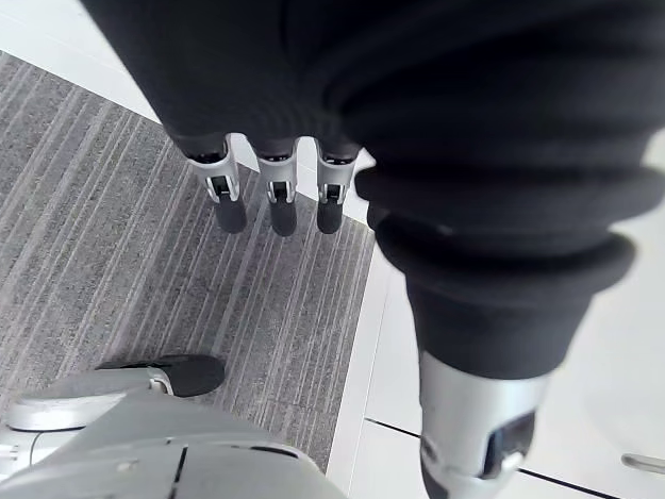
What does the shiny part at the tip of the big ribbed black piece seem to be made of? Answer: Silvery metal
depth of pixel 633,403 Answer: Around 26.4 cm.
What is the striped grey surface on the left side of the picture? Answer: A carpeted floor
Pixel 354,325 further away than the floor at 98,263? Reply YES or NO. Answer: YES.
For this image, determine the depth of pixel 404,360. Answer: That's 54.7 cm.
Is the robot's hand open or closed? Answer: Open
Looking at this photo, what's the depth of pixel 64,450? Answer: The camera is 13.6 cm from pixel 64,450.
